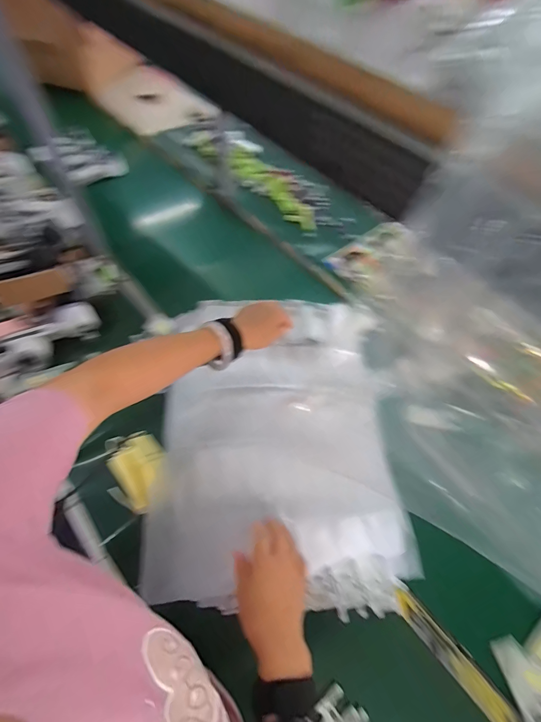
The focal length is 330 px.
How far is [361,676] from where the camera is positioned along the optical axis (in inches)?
21.78

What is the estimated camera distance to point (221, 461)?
1.735 ft

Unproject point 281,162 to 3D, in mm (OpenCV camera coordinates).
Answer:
(40, -752, 1246)

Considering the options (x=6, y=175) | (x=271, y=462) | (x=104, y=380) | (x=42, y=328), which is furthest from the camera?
(x=6, y=175)

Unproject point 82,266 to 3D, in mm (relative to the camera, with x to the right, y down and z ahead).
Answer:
(-479, -241, 838)

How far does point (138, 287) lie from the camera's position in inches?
34.31

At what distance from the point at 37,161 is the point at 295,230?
3.142 ft

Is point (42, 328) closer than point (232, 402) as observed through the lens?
No

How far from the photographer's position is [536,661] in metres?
0.511

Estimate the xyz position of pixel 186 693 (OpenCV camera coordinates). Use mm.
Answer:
(-61, 242, 239)

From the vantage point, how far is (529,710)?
1.577 feet

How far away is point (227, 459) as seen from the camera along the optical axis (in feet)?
1.741

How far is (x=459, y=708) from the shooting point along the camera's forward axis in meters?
0.515

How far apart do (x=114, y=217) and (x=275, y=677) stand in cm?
143.0

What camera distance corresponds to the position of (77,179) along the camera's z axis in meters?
1.109

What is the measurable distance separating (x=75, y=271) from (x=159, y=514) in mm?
647

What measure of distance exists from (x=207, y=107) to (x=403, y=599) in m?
1.796

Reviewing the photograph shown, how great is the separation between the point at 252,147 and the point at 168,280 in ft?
2.184

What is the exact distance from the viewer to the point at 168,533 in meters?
0.488

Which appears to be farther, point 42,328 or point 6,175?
point 6,175

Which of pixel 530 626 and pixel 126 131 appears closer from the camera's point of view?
pixel 530 626

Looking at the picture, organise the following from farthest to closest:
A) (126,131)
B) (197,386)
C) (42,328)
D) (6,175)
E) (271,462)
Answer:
(126,131), (6,175), (42,328), (197,386), (271,462)

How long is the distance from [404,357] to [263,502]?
0.516 m
